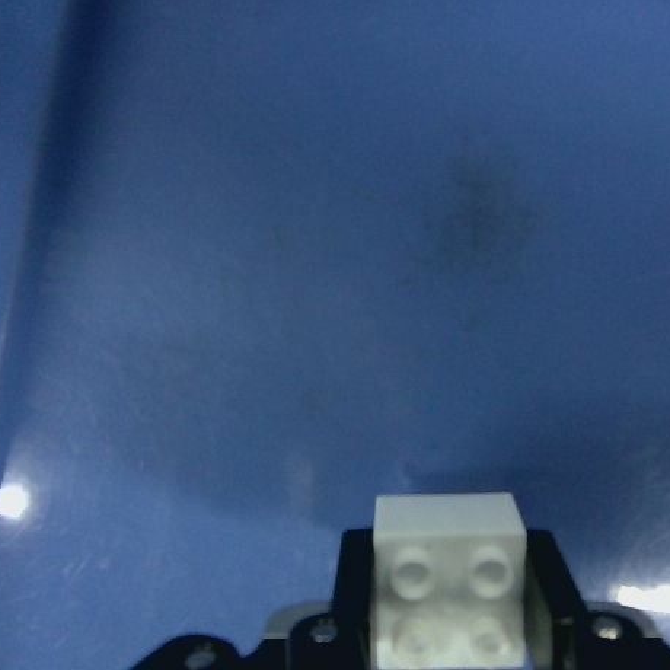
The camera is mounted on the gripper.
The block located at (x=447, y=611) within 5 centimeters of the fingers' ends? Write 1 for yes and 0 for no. 1
